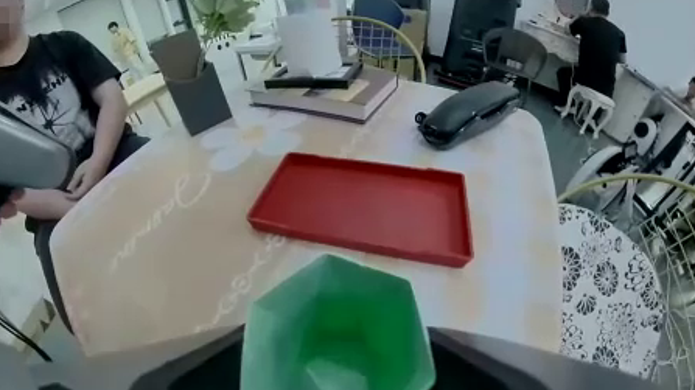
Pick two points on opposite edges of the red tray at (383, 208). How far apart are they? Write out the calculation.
Physical span ≈ 20.6 cm
Edges: (265, 188), (469, 222)
Span in the image = √((469 - 265)² + (222 - 188)²) = 207 px
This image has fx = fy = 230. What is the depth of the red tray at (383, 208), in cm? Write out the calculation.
Depth = focal length × physical span / span in the image = 230 × 20.6 / 207 = 22.9 cm
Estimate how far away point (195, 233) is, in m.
0.218
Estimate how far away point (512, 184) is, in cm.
23.6
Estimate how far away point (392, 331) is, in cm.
8.6
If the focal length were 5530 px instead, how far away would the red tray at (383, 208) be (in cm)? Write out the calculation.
Depth = focal length × physical span / span in the image = 5530 × 20.6 / 207 = 550.3 cm
